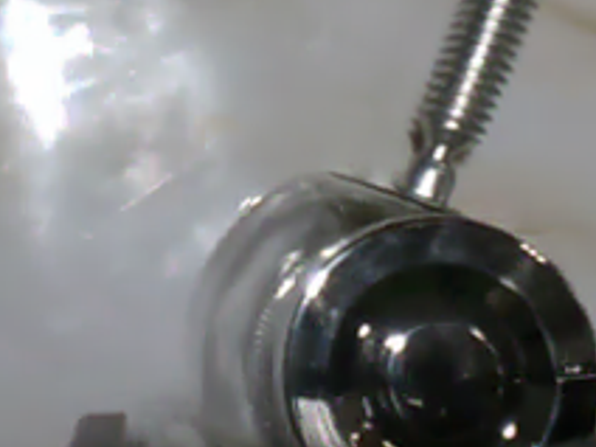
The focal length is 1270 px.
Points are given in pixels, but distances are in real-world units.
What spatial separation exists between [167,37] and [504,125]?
8.1cm

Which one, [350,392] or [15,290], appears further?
[15,290]

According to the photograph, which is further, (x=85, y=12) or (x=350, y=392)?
(x=85, y=12)

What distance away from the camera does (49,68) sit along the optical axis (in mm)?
288

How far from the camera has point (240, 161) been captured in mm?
293

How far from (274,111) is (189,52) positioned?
0.079 ft

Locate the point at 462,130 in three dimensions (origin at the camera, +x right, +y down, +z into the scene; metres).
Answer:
(0.035, -0.020, 0.279)

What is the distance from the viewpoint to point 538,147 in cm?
30.1

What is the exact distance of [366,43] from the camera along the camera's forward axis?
298 mm

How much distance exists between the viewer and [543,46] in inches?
11.89

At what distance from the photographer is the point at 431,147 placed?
0.281m

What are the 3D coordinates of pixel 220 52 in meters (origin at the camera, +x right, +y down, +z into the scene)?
(-0.018, -0.040, 0.293)

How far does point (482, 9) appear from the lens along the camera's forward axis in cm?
28.1

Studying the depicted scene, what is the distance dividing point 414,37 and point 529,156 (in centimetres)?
3.8

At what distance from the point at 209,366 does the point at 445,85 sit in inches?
3.19

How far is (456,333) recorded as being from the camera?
0.219 metres

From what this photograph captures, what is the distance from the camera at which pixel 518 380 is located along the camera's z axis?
21.9 cm

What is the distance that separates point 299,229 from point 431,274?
0.192ft

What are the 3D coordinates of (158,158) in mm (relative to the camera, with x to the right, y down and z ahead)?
(-32, -15, 291)
